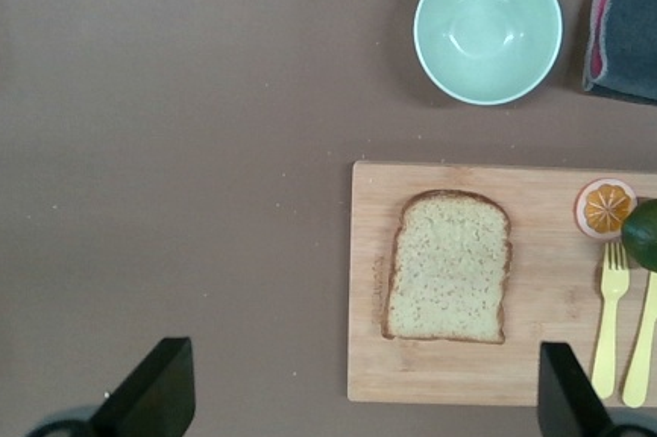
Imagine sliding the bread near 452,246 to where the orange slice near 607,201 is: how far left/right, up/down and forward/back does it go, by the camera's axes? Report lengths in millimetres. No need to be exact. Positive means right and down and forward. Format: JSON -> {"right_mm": 141, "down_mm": -41, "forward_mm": 1}
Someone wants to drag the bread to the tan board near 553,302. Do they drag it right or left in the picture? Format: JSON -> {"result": "right"}
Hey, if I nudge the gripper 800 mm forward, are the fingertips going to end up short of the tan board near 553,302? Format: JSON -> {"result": false}
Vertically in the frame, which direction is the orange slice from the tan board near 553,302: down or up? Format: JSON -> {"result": "up"}
